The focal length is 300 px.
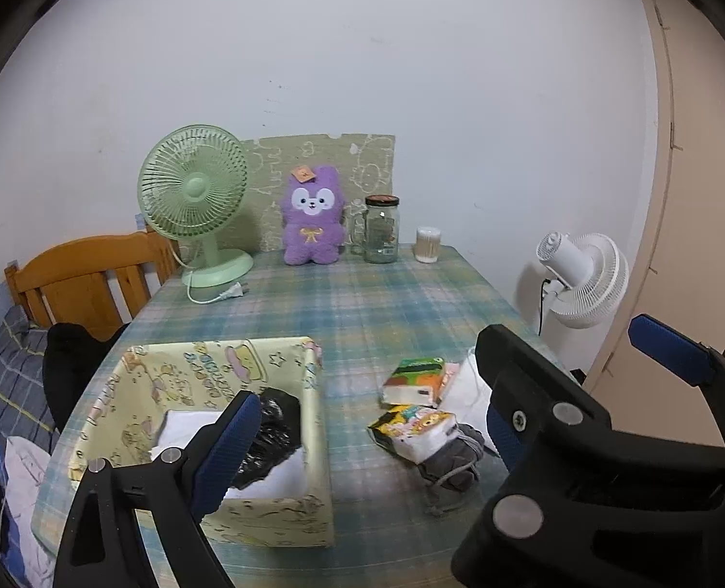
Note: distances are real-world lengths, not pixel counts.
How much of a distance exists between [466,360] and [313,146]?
570 mm

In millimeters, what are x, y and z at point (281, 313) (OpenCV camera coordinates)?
(-131, 31, 466)

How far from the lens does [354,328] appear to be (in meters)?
0.43

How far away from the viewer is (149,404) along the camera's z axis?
23.0 centimetres

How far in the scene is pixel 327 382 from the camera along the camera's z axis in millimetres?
336

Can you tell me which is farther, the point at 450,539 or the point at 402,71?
the point at 402,71

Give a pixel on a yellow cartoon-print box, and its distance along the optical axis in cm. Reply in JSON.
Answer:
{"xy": [214, 360], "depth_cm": 24.4}

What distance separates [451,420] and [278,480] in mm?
159

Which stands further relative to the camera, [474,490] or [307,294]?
[307,294]

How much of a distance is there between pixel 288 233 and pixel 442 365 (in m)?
0.45

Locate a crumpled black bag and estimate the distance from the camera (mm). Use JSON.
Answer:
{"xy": [272, 433], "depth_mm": 231}

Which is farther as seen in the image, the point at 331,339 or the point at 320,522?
the point at 331,339

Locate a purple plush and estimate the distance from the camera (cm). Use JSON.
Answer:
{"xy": [313, 225], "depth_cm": 60.3}

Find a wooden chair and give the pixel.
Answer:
(89, 273)

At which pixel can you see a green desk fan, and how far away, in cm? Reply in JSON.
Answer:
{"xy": [195, 201], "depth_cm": 43.8}

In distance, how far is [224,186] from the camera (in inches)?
18.43

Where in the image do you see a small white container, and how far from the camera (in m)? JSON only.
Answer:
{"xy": [428, 245], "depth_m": 0.636}

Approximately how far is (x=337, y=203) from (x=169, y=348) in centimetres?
47.8

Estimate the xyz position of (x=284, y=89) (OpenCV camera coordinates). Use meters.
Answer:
(-0.178, -0.464, 0.538)

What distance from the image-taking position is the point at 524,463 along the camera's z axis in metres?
0.04

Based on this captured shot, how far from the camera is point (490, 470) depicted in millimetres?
225

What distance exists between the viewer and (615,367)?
939mm

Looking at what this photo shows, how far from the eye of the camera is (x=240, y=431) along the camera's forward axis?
0.09m
